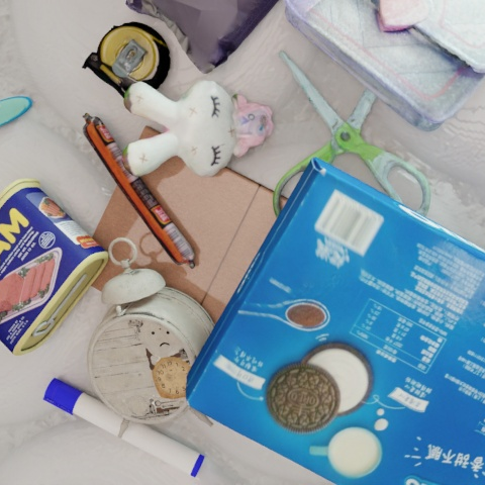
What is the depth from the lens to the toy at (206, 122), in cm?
73.4
